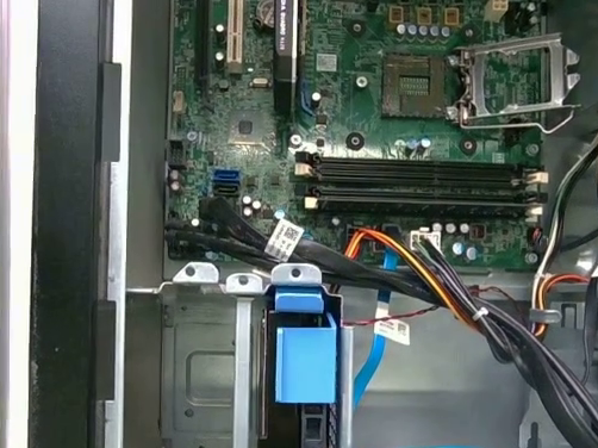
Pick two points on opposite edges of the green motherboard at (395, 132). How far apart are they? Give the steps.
Real size ~ 24.1 cm
Opposite edges: (171, 128), (540, 136)
Apparent size = sqrt((540 - 171)**2 + (136 - 128)**2) = 369 px
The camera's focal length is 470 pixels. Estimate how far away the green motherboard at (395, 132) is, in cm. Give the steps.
Depth = focal length * real size / apparent size = 470 * 24.1 / 369 = 30.7 cm
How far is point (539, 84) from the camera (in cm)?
30.4
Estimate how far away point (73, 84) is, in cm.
14.4
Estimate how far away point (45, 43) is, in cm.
14.3
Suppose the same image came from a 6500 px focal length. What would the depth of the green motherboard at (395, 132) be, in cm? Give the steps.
Depth = focal length * real size / apparent size = 6500 * 24.1 / 369 = 424.5 cm
